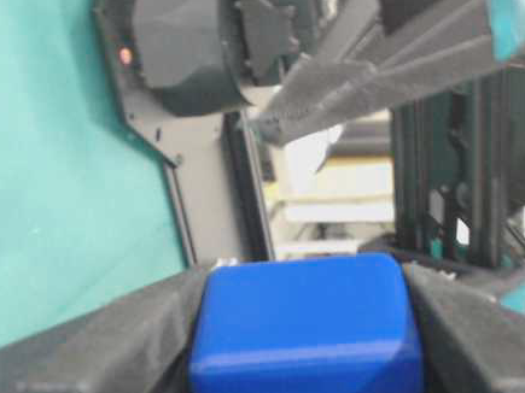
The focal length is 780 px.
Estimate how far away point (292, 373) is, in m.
0.133
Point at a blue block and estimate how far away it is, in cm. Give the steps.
Location: (307, 381)
Edges: (192, 390), (422, 384)
Span in pixels = √((422 - 192)² + (390 - 384)²) = 230 px
Physical span ≈ 3.9 cm
Distance from the camera = focal length · physical span / span in pixels = 780 · 3.9 / 230 = 13.2 cm
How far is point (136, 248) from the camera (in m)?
0.613
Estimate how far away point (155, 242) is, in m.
0.636
